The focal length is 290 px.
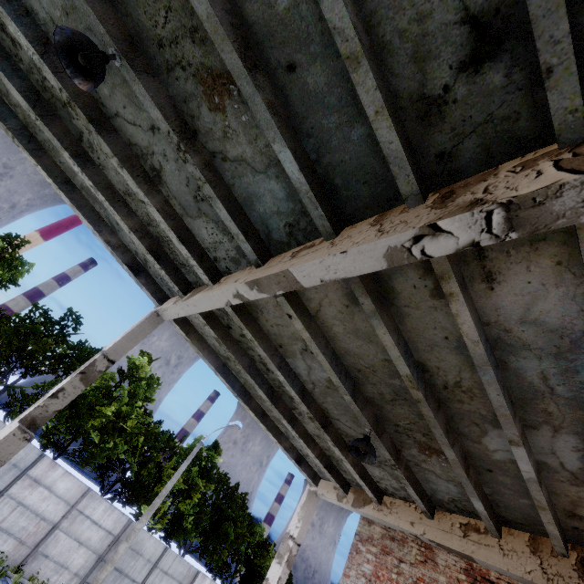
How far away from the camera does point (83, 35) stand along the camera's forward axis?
2.87m

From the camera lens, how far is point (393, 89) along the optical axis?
2.60m

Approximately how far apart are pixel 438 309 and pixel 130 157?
4.88m

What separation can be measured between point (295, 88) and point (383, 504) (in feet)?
29.4

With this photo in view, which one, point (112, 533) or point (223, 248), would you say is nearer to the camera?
point (223, 248)

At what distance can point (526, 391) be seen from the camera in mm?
3832

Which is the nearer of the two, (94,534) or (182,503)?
(94,534)

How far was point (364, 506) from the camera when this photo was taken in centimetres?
758

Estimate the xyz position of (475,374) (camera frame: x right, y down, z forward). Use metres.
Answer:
(2.54, 1.14, 4.04)

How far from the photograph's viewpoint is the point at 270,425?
310 inches

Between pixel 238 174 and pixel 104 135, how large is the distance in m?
2.13

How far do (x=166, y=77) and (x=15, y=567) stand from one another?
809 inches

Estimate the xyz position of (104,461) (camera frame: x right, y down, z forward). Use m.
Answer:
(-12.25, 11.06, 19.08)

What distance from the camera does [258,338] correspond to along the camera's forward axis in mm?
5531

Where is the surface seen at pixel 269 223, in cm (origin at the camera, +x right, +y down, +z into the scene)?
(-31, -96, 407)

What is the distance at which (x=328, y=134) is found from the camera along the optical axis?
3.06m

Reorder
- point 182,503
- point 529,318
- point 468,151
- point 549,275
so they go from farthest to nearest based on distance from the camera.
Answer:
point 182,503
point 529,318
point 549,275
point 468,151

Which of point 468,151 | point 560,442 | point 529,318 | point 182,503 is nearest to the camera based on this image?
point 468,151

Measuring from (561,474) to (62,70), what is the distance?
9224 mm

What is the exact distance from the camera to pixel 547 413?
389 centimetres

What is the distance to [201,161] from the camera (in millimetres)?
3764

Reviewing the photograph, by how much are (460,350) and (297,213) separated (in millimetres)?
2844

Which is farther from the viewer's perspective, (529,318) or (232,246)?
(232,246)
